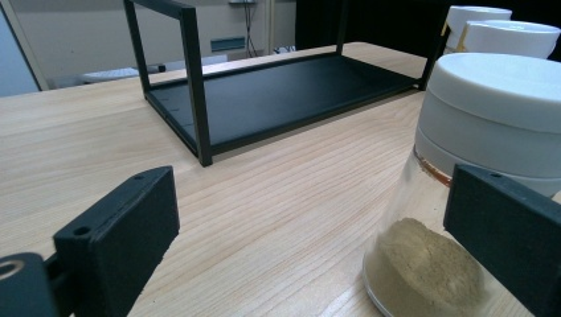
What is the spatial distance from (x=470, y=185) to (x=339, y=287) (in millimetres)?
126

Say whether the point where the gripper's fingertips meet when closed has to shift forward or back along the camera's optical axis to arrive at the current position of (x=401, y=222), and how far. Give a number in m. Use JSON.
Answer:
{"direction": "forward", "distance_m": 0.025}

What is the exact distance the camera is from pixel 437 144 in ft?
0.360

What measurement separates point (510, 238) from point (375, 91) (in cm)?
39.4

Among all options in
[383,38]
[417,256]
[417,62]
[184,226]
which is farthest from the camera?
[383,38]

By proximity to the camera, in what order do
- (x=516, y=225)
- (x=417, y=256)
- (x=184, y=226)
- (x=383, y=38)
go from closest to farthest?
(x=516, y=225), (x=417, y=256), (x=184, y=226), (x=383, y=38)

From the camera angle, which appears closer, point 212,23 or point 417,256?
point 417,256

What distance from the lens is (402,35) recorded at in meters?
1.114

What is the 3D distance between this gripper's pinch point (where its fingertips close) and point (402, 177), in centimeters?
5.6

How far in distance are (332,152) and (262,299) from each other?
185mm

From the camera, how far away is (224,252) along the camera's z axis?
0.660 ft

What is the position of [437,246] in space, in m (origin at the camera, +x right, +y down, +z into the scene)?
(0.069, 0.039, 0.124)

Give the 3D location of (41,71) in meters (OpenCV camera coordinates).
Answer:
(-1.069, -0.389, 1.278)

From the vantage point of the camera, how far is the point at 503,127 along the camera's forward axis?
0.090 meters

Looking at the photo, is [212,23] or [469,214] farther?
[212,23]

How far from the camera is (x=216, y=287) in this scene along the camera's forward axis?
0.178 meters

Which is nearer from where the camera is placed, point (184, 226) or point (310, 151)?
point (184, 226)

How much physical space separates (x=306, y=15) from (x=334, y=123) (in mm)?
1315

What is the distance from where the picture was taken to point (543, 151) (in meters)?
0.089

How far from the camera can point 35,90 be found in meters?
1.295

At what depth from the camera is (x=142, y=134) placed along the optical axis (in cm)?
33.9

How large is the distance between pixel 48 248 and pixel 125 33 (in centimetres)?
147.4

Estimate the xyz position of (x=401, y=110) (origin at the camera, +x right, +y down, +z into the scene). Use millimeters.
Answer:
(178, -70, 418)

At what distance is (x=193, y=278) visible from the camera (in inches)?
7.20

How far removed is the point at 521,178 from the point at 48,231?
283 mm

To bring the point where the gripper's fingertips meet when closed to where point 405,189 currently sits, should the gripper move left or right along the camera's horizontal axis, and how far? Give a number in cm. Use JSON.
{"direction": "right", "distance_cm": 4.9}

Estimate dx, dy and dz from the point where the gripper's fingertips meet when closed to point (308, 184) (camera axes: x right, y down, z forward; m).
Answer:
(0.017, 0.018, 0.157)
